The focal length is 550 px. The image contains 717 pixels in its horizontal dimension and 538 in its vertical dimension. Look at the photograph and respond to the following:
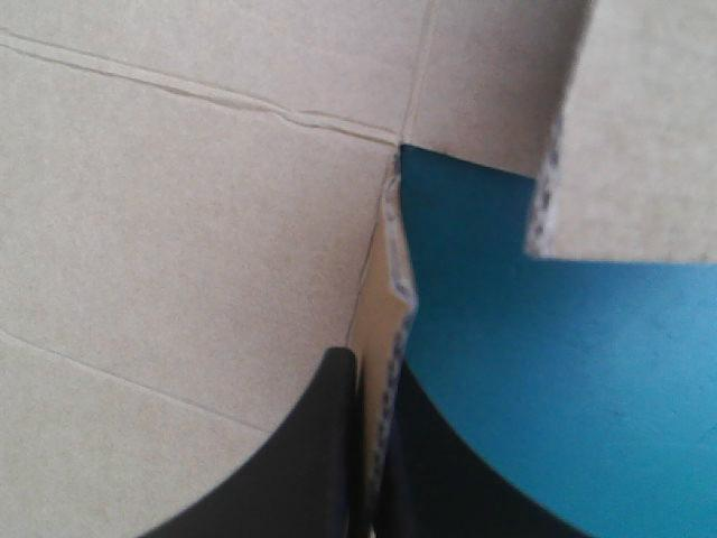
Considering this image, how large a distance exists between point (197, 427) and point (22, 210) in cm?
8.8

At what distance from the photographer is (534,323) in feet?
0.479

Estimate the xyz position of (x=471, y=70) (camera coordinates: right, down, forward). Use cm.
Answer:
(2.7, -4.1, 13.2)

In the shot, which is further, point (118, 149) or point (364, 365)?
point (118, 149)

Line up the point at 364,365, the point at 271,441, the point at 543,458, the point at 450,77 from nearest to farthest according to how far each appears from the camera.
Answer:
1. the point at 271,441
2. the point at 364,365
3. the point at 450,77
4. the point at 543,458

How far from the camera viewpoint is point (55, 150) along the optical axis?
0.166m

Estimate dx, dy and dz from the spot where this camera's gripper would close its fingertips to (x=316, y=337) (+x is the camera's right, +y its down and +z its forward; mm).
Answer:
(-13, -4, 40)

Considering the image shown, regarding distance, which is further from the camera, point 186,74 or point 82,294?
point 82,294

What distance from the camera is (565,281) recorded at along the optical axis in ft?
0.463

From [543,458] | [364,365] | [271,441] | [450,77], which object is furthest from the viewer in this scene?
[543,458]

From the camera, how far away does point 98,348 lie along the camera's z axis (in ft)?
0.602

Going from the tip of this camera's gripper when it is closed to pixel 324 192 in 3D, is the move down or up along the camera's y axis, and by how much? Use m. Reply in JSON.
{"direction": "up", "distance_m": 0.046}

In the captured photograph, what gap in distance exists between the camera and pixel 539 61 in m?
0.128

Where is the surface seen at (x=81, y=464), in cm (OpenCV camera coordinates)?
(-9.9, 7.9, 20.0)

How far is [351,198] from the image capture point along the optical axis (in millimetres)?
148

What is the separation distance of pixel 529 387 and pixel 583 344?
19 mm

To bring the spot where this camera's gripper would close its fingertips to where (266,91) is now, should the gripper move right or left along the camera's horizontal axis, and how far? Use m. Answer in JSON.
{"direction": "left", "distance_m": 0.025}

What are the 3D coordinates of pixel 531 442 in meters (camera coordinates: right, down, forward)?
(0.049, 0.056, 0.156)

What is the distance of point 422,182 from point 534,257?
34 millimetres

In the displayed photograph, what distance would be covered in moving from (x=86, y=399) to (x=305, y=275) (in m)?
0.095

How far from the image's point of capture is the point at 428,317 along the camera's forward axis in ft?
0.501

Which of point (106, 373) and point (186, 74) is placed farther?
point (106, 373)

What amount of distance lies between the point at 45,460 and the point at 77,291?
0.073 meters

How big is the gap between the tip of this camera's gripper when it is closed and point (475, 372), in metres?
0.045

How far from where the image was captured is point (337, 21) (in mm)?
136

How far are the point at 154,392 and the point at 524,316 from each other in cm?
12.1

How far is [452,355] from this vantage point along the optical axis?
15.4 cm
